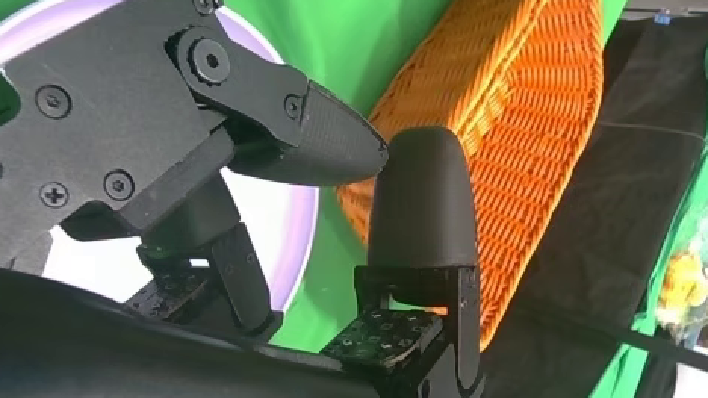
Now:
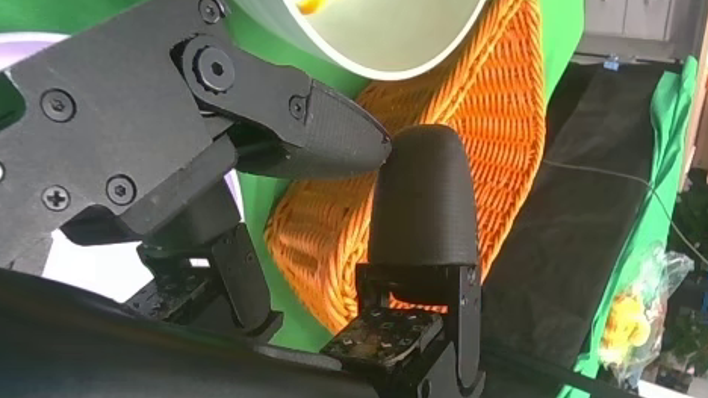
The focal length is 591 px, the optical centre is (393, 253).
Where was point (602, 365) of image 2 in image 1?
[660, 325]
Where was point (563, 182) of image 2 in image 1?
[615, 140]
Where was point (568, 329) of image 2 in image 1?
[623, 289]
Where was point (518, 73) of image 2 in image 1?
[575, 19]
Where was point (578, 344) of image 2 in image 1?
[634, 304]
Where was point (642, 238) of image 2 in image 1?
[698, 195]
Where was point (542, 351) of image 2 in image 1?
[598, 311]
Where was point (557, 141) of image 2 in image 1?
[607, 99]
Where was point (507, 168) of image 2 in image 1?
[565, 119]
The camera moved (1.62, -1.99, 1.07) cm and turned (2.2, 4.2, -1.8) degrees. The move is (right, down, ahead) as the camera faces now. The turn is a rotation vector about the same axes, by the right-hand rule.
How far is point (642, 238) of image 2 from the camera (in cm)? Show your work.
Match in image 1: (698, 195)
Lens distortion: small
Corrected for the turn = (698, 195) rotated by (-2.2, -4.2, 1.8) degrees = (646, 228)
Disparity in y = 228 - 238 = -10 px
Pixels from centre = 228 - 253 = -25 px
Depth = (focal length × move down - pixels from centre × move ahead) / disparity = (591 × (-1.99) - (-25) × 1.07) / (-10) = (-1176.09 - (-26.75)) / (-10) = -1149.34 / (-10) = 114.9 cm
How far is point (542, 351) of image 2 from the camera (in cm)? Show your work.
Match in image 1: (598, 311)
Lens distortion: small
Corrected for the turn = (598, 311) rotated by (-2.2, -4.2, 1.8) degrees = (549, 338)
Disparity in y = 338 - 351 = -13 px
Pixels from centre = 338 - 253 = 85 px
Depth = (focal length × move down - pixels from centre × move ahead) / disparity = (591 × (-1.99) - 85 × 1.07) / (-13) = (-1176.09 - 90.95) / (-13) = -1267.04 / (-13) = 97.5 cm
